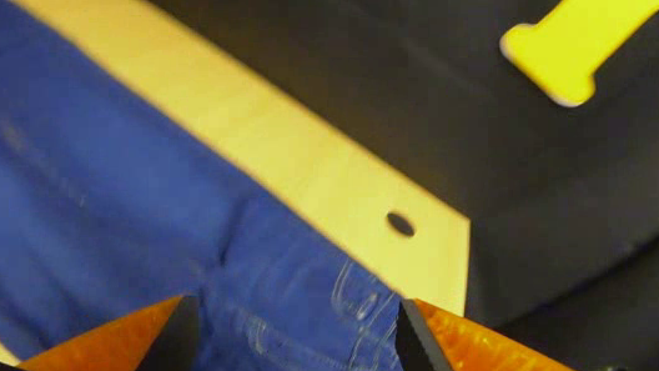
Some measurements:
Check: point <172, 21> nearer than 90 centimetres to camera?
Yep
I want the one farther from the camera, point <476, 128> or point <597, 79>.
Point <476, 128>
Depth to point <361, 49>, please. A rough figure will do. Spell it out.
Fifty-seven centimetres
am i right that point <506, 202> is further from camera than point <170, 282>
Yep
Need depth of point <160, 276> from the camera. A rough figure will do. Spell it out.
Thirty-two centimetres
